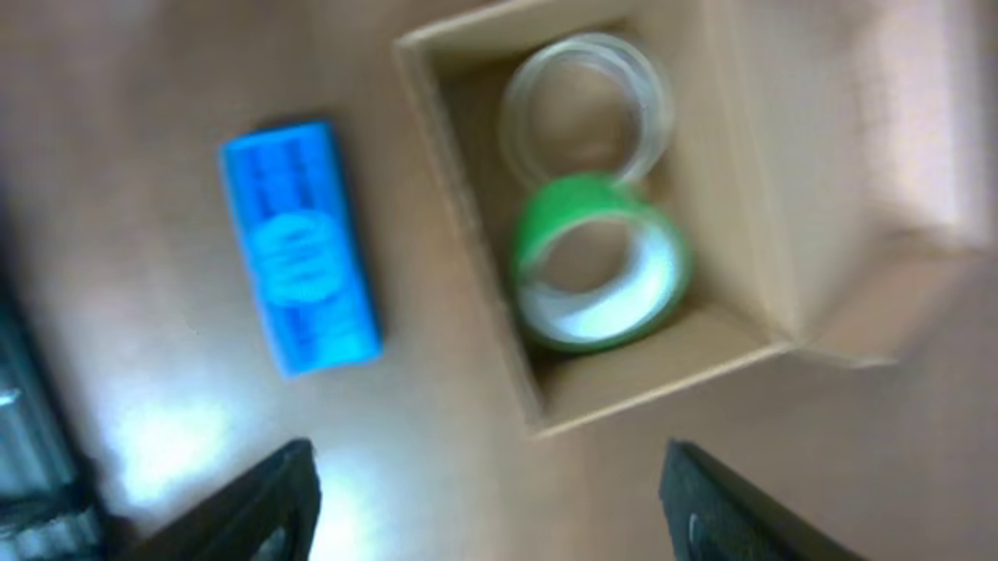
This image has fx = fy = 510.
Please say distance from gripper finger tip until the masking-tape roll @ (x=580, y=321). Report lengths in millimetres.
226 mm
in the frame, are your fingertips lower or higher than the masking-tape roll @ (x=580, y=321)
lower
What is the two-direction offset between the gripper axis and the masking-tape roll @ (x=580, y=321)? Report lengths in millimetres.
right 52 mm / down 84 mm
